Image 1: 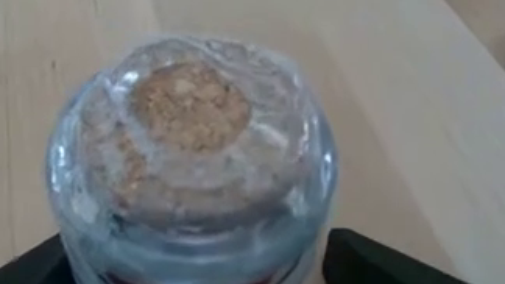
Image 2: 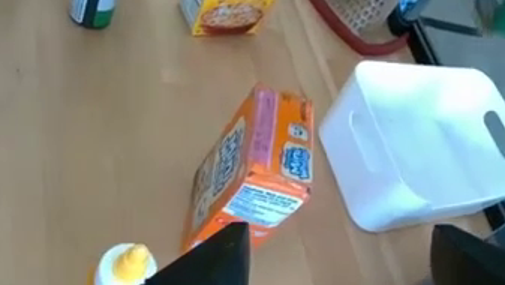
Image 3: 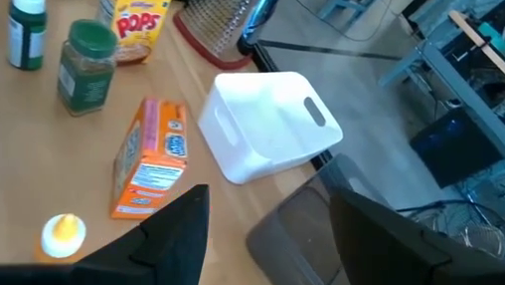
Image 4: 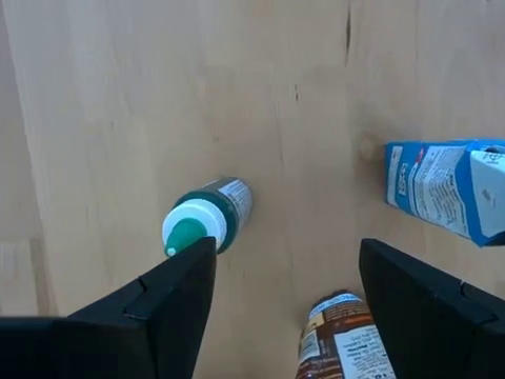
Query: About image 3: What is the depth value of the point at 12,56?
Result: 363 mm
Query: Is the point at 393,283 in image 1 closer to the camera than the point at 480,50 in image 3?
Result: yes
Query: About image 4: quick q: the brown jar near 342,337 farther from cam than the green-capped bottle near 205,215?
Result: yes
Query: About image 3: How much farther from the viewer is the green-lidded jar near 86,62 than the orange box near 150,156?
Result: 63 mm
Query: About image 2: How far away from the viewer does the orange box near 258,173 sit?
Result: 263 mm
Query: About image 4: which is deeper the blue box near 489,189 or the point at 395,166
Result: the point at 395,166
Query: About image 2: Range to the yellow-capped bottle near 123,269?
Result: 229 mm
